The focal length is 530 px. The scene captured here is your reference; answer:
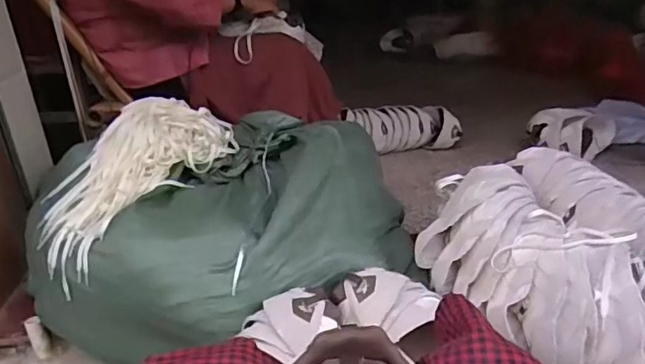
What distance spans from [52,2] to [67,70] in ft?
0.525

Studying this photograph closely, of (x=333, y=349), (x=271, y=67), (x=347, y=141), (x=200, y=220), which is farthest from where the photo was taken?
(x=271, y=67)

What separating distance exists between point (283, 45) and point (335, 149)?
52.3 cm

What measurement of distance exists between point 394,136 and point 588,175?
0.782 metres

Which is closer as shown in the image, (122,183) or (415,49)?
(122,183)

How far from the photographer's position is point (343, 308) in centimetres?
78.1

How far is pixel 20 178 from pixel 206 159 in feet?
1.489

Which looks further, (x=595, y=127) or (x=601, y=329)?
(x=595, y=127)

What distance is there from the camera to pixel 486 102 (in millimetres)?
2410

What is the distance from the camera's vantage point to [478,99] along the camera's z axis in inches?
96.27

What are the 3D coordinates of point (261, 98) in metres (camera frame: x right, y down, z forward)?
(-0.154, -0.209, 1.334)

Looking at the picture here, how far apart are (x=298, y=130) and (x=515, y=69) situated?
5.104ft

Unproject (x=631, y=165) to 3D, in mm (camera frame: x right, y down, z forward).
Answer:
(892, -46, 1510)

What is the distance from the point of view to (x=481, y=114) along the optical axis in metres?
2.444

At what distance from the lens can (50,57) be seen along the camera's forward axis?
1342 mm

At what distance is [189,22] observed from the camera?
124.6 cm

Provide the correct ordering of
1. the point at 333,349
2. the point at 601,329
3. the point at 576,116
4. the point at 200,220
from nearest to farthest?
1. the point at 333,349
2. the point at 601,329
3. the point at 200,220
4. the point at 576,116

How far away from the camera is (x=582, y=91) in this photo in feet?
6.494

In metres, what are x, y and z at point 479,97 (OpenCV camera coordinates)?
(0.726, -0.392, 2.438)

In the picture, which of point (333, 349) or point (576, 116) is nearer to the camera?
point (333, 349)

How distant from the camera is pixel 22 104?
1284mm

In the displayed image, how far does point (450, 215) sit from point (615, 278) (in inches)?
9.99

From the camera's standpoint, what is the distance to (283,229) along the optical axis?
83.4 centimetres
